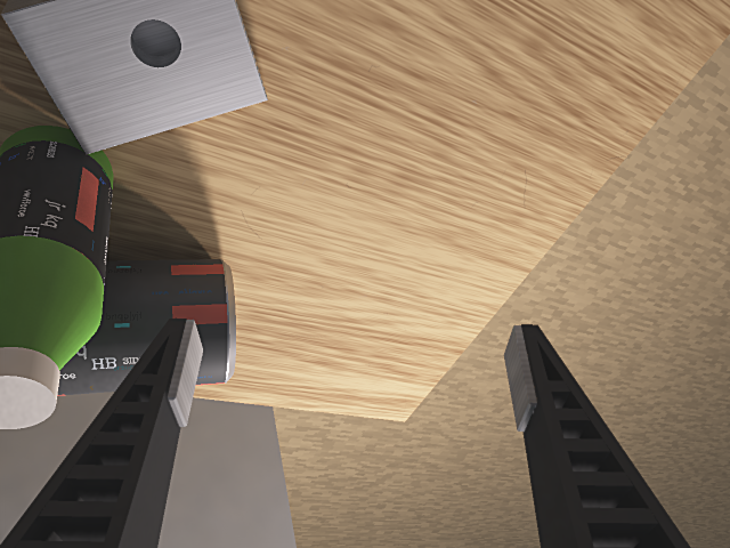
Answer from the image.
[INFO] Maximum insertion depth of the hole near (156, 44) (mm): 13
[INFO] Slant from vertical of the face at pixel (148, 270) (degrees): 11
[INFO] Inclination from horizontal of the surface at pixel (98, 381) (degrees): 8
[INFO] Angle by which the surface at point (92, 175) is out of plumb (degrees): 0
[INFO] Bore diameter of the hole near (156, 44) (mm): 21
